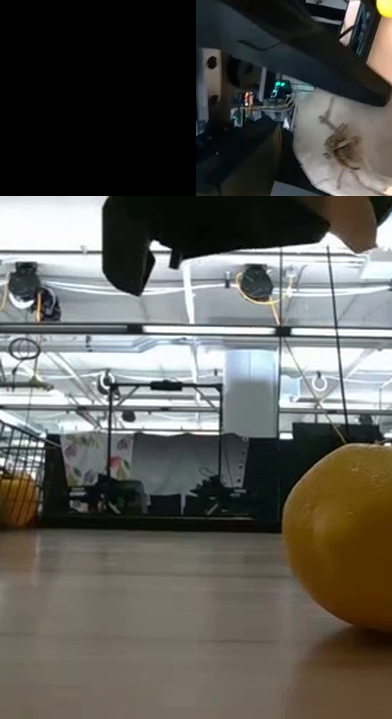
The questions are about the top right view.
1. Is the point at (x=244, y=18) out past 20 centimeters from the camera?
no
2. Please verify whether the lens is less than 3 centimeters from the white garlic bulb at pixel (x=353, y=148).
no
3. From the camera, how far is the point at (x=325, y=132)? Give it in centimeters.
8.4
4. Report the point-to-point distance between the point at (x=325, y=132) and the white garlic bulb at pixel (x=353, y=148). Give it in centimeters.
1.1
